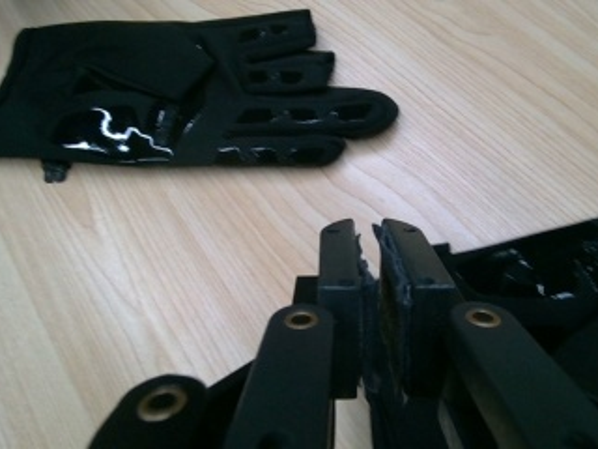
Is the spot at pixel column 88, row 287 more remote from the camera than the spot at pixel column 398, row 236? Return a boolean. true
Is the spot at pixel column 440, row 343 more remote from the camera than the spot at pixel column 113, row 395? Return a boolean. false
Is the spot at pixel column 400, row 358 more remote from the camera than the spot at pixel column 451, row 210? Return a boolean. false
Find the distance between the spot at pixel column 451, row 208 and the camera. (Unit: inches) 7.4in
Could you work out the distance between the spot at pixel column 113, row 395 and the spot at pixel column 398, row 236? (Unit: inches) 5.8in
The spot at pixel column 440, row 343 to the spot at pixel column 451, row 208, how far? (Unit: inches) 4.9in
